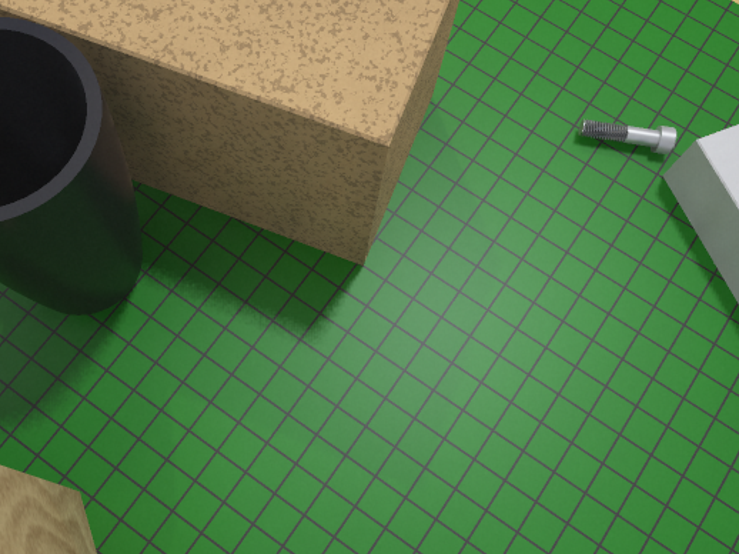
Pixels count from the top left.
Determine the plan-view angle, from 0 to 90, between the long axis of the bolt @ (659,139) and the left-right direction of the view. roughly 8°
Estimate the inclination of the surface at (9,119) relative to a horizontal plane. roughly 86°
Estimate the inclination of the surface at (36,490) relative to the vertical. roughly 0°
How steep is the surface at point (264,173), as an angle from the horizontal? roughly 90°
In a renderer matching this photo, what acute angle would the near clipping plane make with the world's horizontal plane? roughly 22°
